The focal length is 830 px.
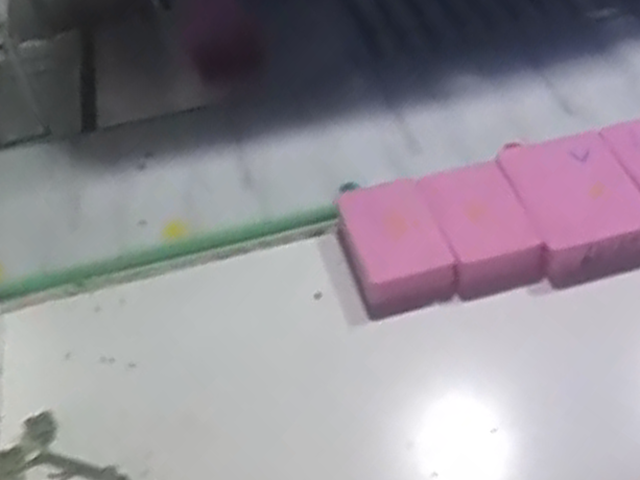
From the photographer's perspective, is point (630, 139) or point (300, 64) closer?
point (630, 139)

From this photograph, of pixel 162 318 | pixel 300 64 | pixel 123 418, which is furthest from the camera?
pixel 300 64

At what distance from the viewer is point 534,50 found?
1.715ft

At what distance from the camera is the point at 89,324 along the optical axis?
41.9 cm

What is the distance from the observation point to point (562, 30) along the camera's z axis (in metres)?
0.549

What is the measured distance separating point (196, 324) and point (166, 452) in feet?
0.229

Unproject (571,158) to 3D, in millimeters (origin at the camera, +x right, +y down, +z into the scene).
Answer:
(133, -44, 431)

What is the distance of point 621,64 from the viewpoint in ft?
1.617

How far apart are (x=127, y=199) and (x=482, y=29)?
0.265 metres

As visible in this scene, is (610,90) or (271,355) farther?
(610,90)

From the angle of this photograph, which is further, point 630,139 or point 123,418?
point 630,139

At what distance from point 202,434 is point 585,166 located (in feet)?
0.773

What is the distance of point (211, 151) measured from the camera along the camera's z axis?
0.495 m

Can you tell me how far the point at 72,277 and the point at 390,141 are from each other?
189mm

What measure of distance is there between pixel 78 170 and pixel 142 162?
0.036m

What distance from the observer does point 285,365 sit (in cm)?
39.0

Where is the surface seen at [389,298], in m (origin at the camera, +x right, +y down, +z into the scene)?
(0.034, 0.028, 0.399)

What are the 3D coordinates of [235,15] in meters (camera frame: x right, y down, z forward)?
(-0.057, -0.153, 0.573)

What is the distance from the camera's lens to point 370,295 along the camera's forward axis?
15.83 inches

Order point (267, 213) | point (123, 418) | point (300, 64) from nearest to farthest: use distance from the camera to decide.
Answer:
point (123, 418), point (267, 213), point (300, 64)

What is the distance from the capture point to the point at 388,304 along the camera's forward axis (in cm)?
39.9

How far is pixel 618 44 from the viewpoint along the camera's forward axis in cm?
51.0

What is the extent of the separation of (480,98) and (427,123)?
39mm
